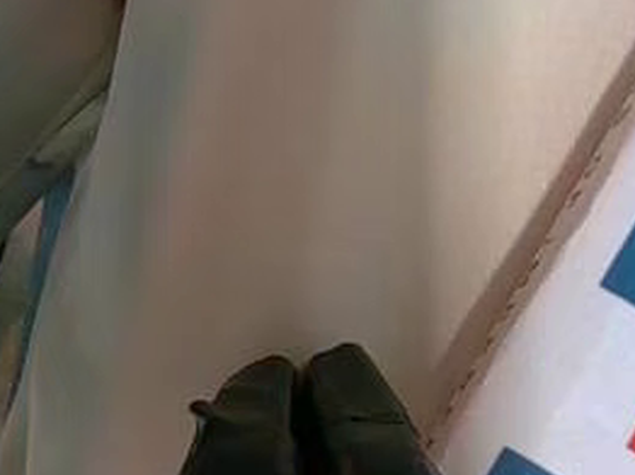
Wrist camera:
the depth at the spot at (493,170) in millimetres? 109 millimeters
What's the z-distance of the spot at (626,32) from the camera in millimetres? 111 millimeters
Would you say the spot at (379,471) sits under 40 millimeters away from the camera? no
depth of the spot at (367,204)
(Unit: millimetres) 110 millimeters
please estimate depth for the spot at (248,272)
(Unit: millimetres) 110 millimeters
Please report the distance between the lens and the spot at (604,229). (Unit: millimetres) 103 millimeters
